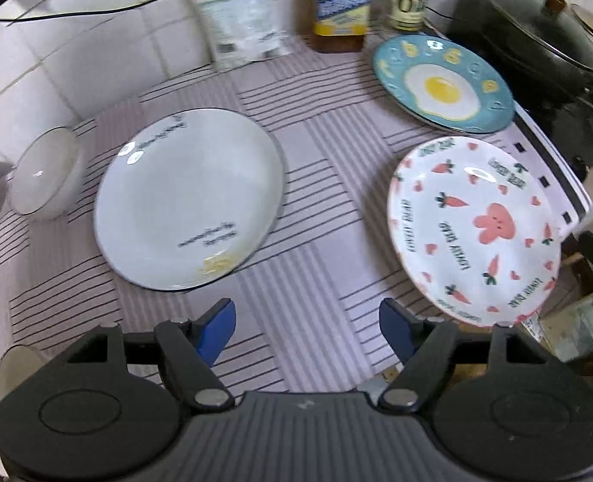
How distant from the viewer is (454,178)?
31.5 cm

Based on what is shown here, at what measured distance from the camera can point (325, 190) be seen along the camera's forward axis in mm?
321

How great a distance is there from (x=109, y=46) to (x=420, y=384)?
440mm

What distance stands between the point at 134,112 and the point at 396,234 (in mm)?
357

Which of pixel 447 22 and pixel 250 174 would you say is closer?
pixel 250 174

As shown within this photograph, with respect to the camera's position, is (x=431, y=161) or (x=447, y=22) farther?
(x=447, y=22)

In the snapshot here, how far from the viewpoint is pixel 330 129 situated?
1.134 feet

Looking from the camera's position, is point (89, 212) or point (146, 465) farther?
point (89, 212)

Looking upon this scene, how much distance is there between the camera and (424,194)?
0.31 m

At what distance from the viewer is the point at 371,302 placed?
0.932 ft

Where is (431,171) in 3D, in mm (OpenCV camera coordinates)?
(142, -73, 311)

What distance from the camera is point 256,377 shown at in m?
0.27

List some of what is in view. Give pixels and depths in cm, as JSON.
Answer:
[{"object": "blue fried-egg plate", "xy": [443, 84], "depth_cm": 36.5}, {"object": "rabbit-and-carrot plate", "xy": [473, 230], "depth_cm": 30.0}, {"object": "large white plate", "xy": [190, 205], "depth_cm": 29.5}]

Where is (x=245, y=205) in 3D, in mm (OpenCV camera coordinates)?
(-48, -32, 294)

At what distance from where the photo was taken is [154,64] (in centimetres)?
35.4

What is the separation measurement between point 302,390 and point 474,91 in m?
0.43

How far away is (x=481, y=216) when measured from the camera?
303mm
